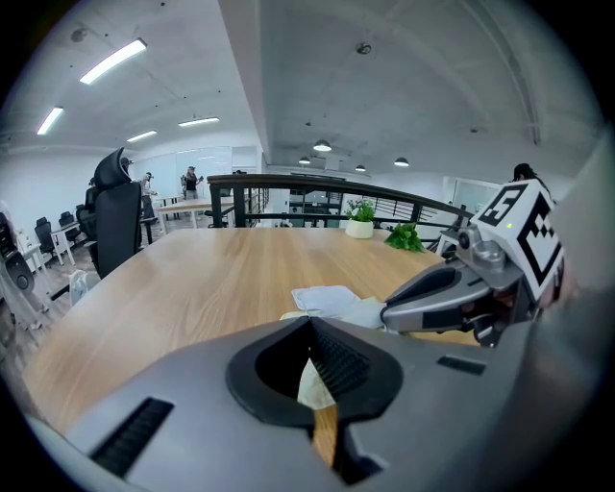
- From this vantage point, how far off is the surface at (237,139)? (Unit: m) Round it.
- 3.80 m
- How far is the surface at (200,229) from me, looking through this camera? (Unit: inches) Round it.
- 25 in
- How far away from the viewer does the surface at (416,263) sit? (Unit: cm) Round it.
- 44 cm
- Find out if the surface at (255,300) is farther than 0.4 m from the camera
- nope
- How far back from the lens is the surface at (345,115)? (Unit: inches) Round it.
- 130 in
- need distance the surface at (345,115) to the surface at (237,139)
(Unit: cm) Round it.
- 339 cm
